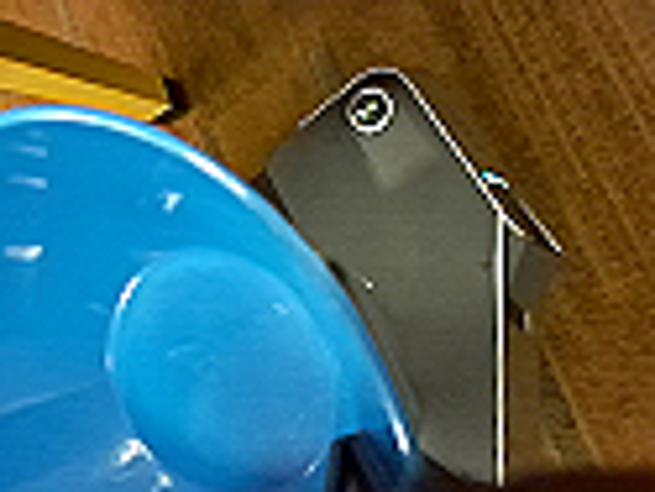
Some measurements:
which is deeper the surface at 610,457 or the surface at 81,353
The surface at 610,457
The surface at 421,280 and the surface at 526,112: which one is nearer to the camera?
The surface at 421,280
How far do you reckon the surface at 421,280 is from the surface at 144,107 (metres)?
Around 0.716 m
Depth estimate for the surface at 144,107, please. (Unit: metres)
Around 0.958 m
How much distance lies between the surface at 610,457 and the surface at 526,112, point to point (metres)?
Around 0.551 m
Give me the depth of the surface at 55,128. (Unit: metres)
Around 0.124 m
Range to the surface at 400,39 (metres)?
Around 0.838 m
